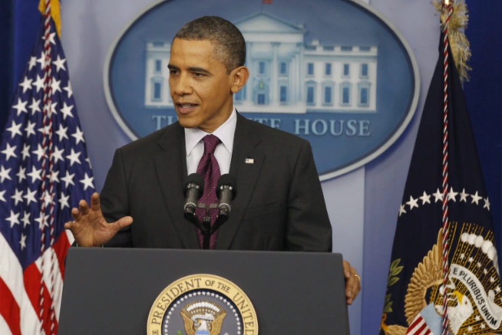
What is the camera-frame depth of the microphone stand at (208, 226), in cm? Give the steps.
Opposite edges: (185, 204), (209, 249)
Real size parallel to the image plane ≈ 7.9 cm
Apparent size = √((209 − 185)² + (249 − 204)²) = 51 px
Focal length ≈ 2880 px
Distance from the camera = focal length × real size ÷ apparent size = 2880 × 7.9 ÷ 51 = 446.1 cm
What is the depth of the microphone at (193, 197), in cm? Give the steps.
Opposite edges: (197, 173), (191, 215)
Real size parallel to the image plane ≈ 6.7 cm
Apparent size = √((197 − 191)² + (215 − 173)²) = 42 px
Distance from the camera = focal length × real size ÷ apparent size = 2880 × 6.7 ÷ 42 = 459.4 cm
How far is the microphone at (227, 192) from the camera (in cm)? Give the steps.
Opposite edges: (226, 173), (226, 216)
Real size parallel to the image plane ≈ 6.7 cm
Apparent size = 216 − 173 = 43 px
Distance from the camera = focal length × real size ÷ apparent size = 2880 × 6.7 ÷ 43 = 448.7 cm
